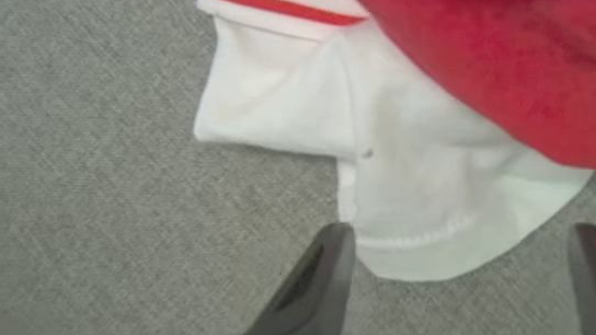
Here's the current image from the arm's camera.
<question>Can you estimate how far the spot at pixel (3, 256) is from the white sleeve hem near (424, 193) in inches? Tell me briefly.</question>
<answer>Approximately 5.0 in.</answer>
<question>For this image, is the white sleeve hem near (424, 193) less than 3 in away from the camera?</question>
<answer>Nope</answer>
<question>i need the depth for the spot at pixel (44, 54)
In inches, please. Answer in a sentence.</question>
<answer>Its depth is about 7.0 in.</answer>
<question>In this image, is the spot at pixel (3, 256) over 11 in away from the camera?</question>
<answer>Nope</answer>
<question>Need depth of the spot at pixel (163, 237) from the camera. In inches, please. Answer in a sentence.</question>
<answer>The depth is 6.5 in.</answer>
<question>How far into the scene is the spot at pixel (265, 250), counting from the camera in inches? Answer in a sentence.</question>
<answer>I'd say 6.2 in.</answer>
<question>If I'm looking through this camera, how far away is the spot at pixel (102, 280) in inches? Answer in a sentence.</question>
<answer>The camera is 6.8 in from the spot at pixel (102, 280).</answer>
